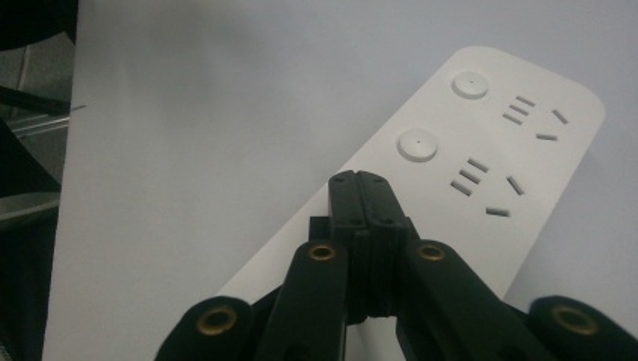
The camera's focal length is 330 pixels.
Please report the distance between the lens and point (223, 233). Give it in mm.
147 mm

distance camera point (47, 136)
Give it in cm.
111.9 cm

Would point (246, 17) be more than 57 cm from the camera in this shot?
No

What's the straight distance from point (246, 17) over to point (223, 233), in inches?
6.5 in

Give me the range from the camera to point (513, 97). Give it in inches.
5.5 in

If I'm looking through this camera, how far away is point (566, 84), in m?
0.143 m

